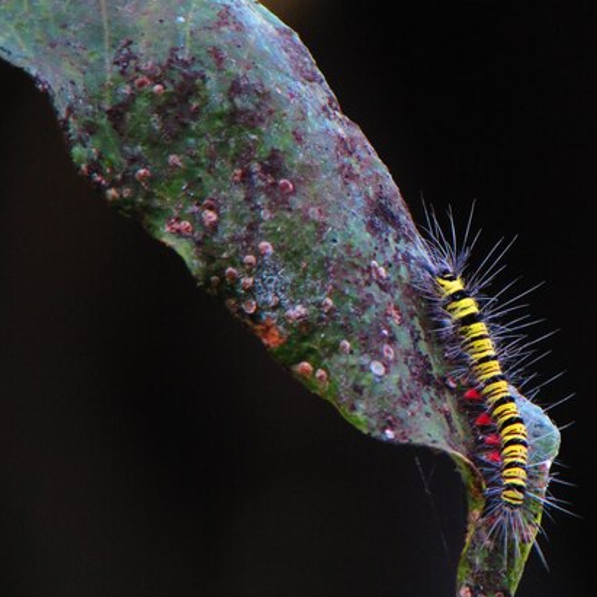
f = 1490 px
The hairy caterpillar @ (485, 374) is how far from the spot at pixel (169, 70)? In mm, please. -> 42 mm.
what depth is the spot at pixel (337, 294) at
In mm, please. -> 131 mm.
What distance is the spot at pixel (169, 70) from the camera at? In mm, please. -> 133 mm.
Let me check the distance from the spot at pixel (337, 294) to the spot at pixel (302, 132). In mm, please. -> 16 mm.
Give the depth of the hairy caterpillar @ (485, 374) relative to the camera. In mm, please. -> 146 mm.
